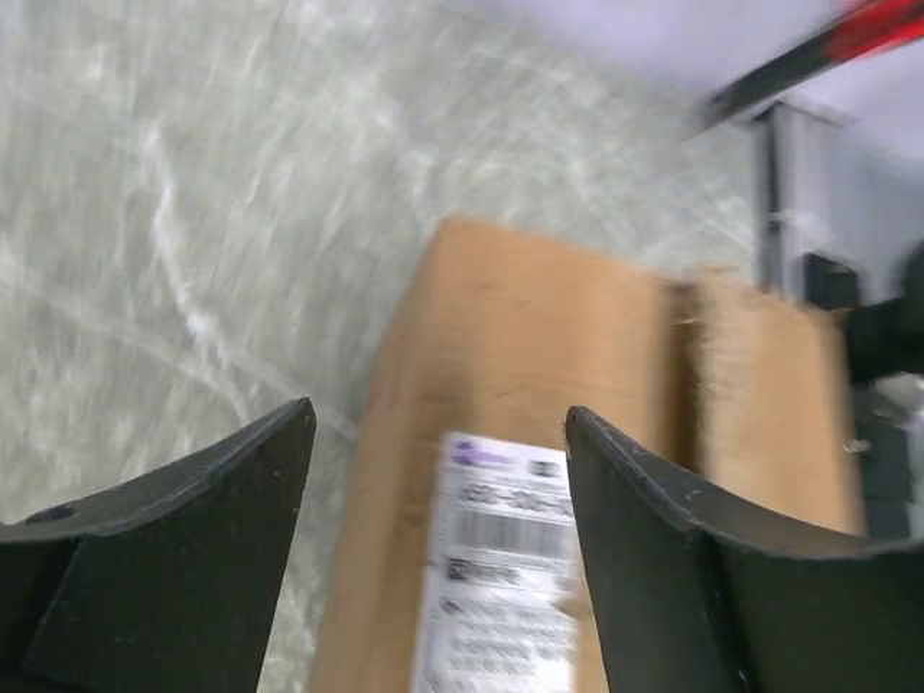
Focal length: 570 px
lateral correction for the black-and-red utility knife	right
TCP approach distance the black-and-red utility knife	3.7in
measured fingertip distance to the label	2.4in
